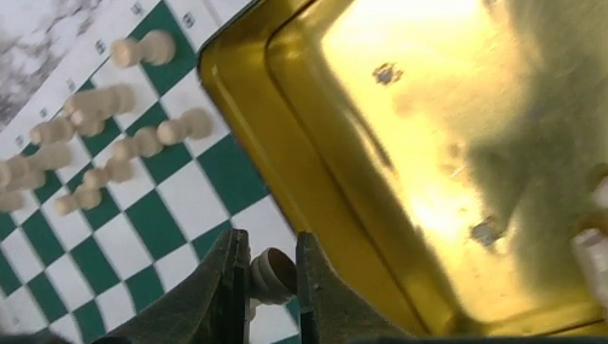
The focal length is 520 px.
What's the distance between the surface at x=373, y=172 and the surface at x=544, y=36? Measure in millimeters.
~86 mm

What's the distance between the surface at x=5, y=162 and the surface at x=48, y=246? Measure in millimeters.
~96 mm

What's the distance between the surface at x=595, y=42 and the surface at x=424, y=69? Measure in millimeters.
~59 mm

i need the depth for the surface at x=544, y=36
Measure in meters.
~0.185 m

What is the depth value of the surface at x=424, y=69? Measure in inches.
~8.2 in

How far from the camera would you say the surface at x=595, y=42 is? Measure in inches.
~7.0 in

